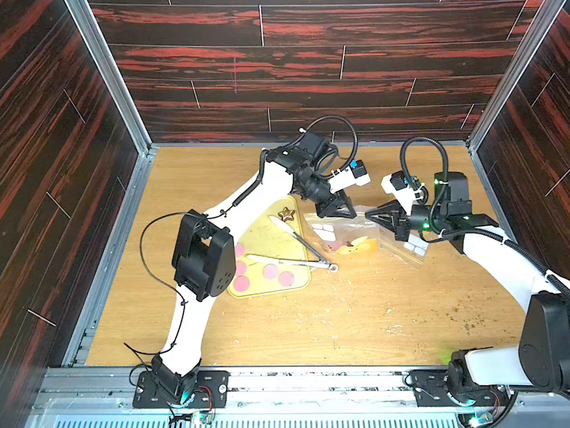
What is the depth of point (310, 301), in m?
0.88
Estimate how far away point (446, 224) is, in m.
0.66
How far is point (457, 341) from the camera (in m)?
0.82
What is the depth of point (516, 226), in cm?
101.5
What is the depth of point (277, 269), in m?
0.93
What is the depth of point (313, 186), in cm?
74.4
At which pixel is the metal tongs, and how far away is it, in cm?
(319, 262), 91.1 cm
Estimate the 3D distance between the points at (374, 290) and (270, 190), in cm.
47.3
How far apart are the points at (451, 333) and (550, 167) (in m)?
0.49
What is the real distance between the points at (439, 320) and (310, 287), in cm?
32.6
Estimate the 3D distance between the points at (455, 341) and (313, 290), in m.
0.36
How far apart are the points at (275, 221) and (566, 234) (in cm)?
73.4
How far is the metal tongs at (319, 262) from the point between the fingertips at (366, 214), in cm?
19.6
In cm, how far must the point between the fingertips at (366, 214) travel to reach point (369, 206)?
3.0
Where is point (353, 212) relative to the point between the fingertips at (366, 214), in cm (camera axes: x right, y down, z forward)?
-3.2, -0.6, -1.3
